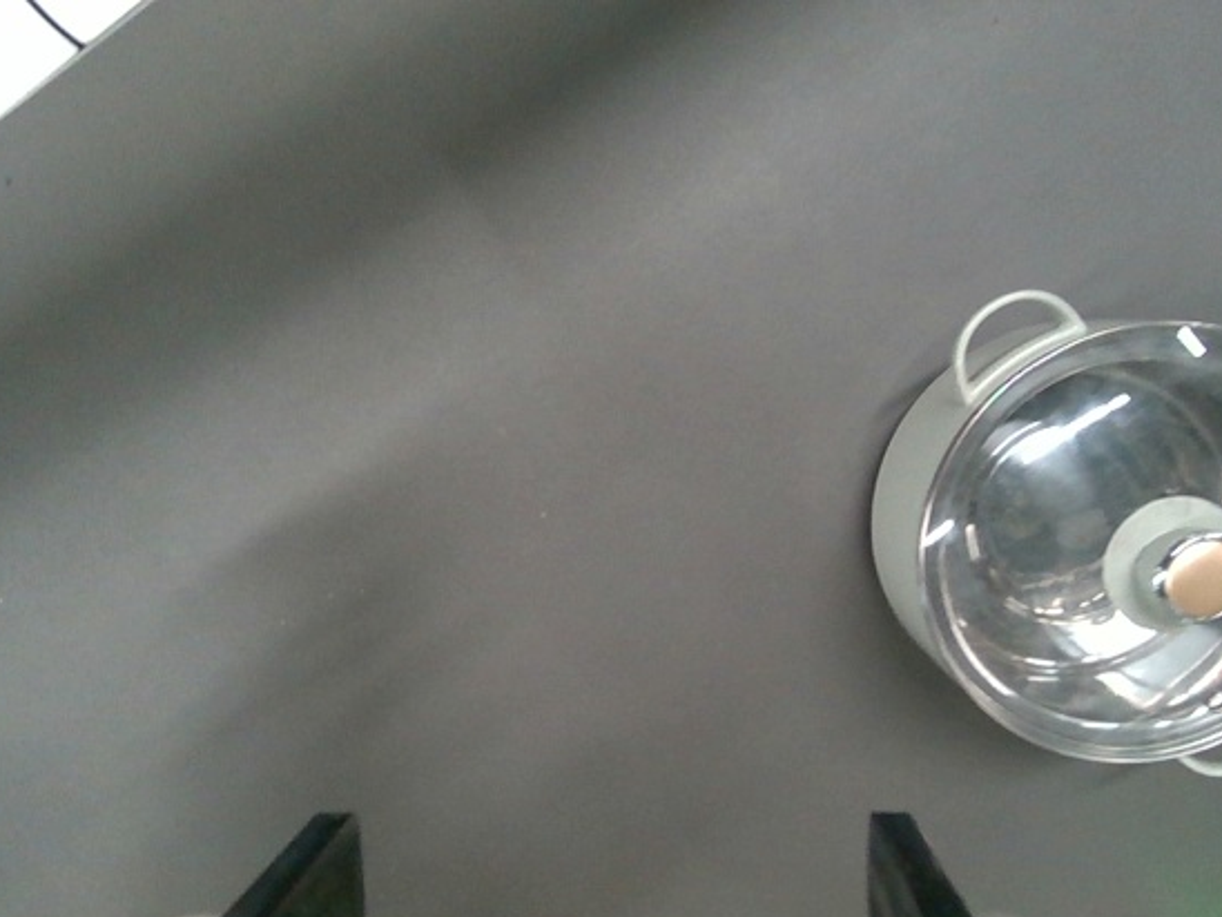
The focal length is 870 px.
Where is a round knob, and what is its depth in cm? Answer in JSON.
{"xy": [1207, 570], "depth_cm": 39.7}
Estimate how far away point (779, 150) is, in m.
0.546
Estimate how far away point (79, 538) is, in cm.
60.6
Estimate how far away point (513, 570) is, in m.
0.602
